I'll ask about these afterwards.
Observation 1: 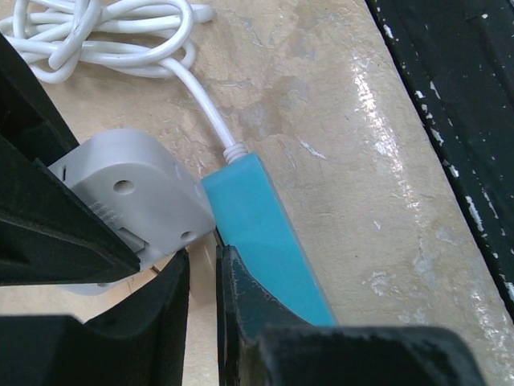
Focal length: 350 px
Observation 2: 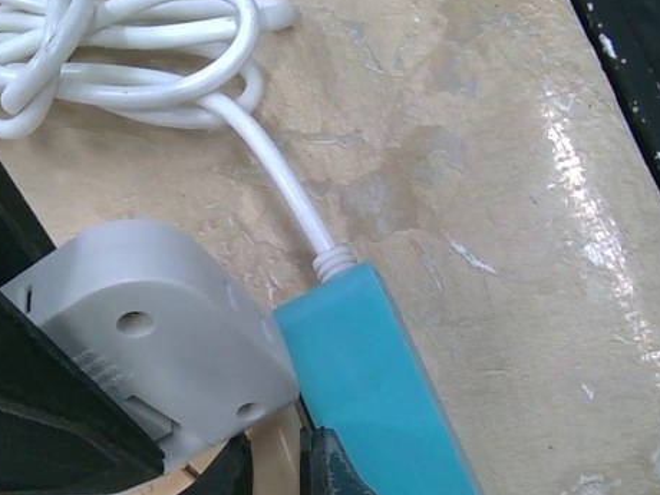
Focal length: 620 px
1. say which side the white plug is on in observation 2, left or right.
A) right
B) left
B) left
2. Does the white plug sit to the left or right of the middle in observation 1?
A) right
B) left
B) left
